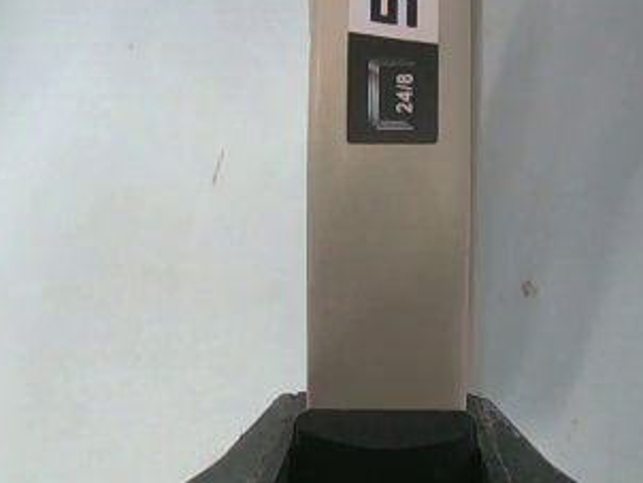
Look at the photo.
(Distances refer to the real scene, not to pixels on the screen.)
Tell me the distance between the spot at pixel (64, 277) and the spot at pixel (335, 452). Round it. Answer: 20 cm
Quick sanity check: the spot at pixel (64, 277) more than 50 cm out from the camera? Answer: no
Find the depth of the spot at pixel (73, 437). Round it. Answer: 28 cm
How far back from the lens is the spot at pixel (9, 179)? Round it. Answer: 31 cm
